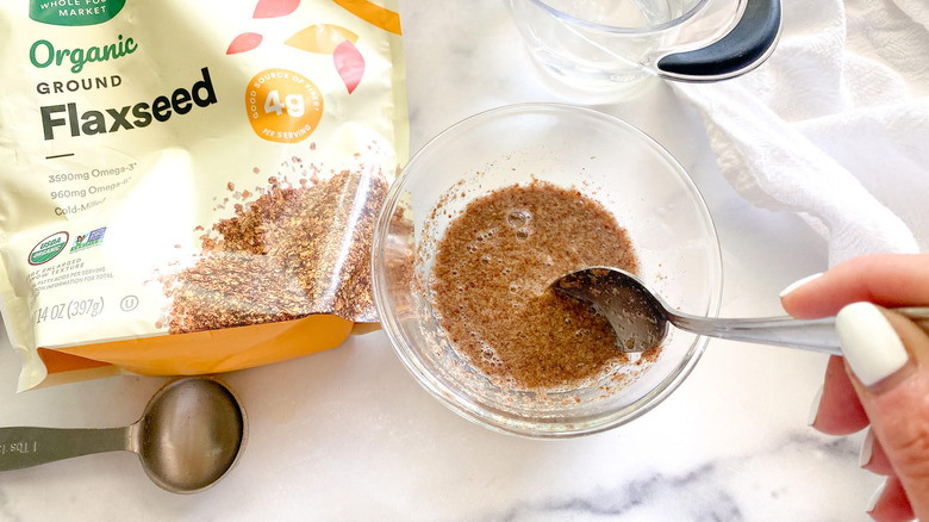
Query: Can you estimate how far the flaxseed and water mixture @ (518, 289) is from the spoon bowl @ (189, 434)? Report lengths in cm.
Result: 12.8 centimetres.
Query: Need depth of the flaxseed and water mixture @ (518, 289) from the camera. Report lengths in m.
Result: 0.307 metres.
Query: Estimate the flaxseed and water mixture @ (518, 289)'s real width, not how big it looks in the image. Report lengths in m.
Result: 0.075 metres.
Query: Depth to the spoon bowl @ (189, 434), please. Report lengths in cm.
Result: 29.8 centimetres.
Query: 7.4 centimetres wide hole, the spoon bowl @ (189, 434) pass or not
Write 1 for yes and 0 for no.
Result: 1
